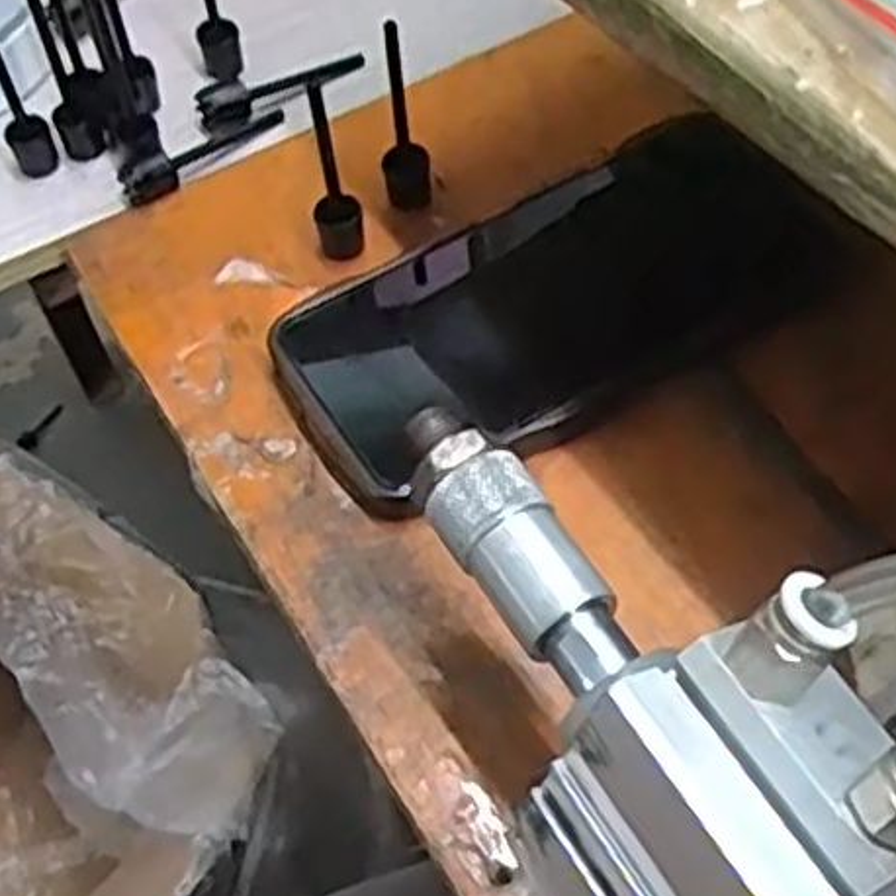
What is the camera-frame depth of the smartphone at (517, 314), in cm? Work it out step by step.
Edge pixels: (304, 434), (796, 182)
Physical span parallel to the image plane ≈ 16.3 cm
Span in the image = √((796 − 304)² + (434 − 182)²) = 553 px
Focal length ≈ 1240 px
Distance from the camera = focal length × physical span ÷ span in the image = 1240 × 16.3 ÷ 553 = 36.5 cm
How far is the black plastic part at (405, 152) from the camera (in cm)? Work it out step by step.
Edge pixels: (383, 23), (422, 213)
Physical span parallel to the image plane ≈ 5.9 cm
Span in the image = √((422 − 383)² + (213 − 23)²) = 194 px
Distance from the camera = focal length × physical span ÷ span in the image = 1240 × 5.9 ÷ 194 = 37.7 cm
